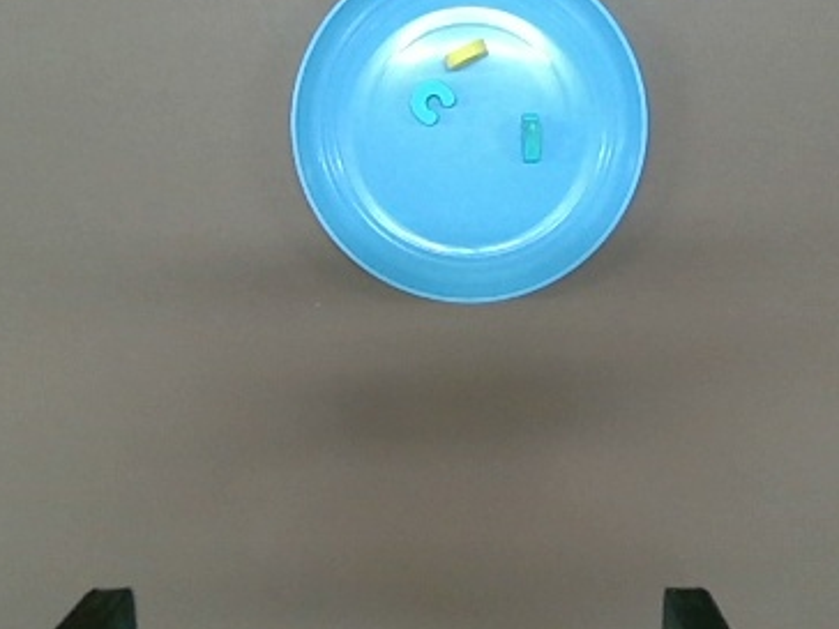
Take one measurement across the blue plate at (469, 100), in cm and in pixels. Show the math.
Real size ≈ 19.7 cm
Edges: (293, 123), (646, 123)
Size in the image = 646 - 293 = 353 px
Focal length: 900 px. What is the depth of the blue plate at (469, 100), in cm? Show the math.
Distance = focal length · real size / size in the image = 900 · 19.7 / 353 = 50.2 cm
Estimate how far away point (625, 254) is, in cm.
53.7
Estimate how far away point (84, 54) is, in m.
0.513
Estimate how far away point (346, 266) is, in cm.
54.0
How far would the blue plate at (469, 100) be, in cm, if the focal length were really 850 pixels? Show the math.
Distance = focal length · real size / size in the image = 850 · 19.7 / 353 = 47.4 cm
